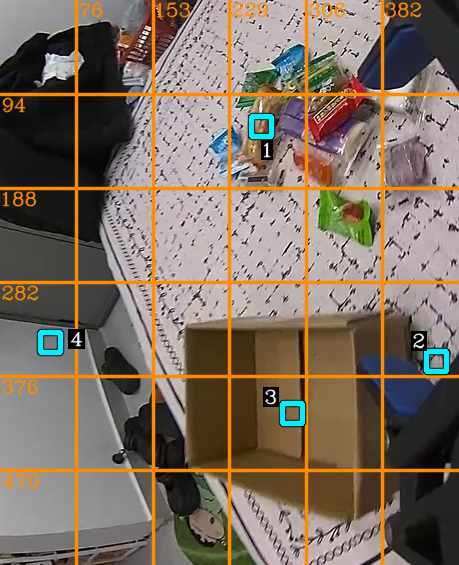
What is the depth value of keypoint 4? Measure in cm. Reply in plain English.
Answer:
Measured from the camera, keypoint 4 is 160.9 centimeters away.
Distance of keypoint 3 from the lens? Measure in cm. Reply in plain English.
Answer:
From the viewpoint of this photo, keypoint 3 is 40.9 centimeters away.
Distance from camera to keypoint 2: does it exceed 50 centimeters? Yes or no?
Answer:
No.
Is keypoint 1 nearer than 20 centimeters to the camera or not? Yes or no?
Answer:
No.
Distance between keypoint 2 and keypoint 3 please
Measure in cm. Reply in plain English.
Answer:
Measured point to point, keypoint 2 and keypoint 3 are 16.0 centimeters apart.
